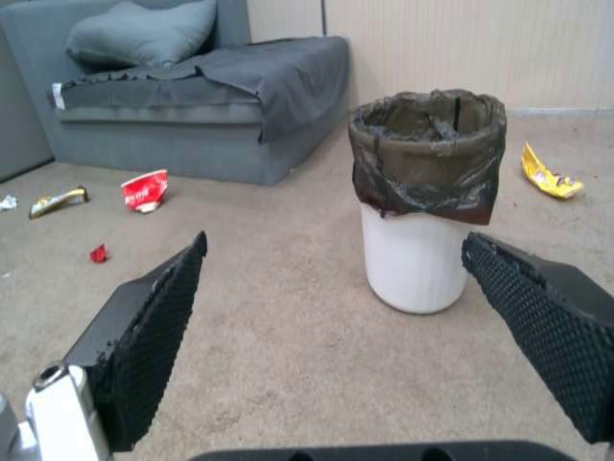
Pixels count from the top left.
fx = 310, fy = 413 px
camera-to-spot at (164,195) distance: 1.2 m
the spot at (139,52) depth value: 1.5 m
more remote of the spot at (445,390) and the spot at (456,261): the spot at (456,261)
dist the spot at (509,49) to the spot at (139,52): 1.7 m
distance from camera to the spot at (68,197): 1.2 m
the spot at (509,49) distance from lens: 1.4 m
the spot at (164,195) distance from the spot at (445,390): 1.1 m
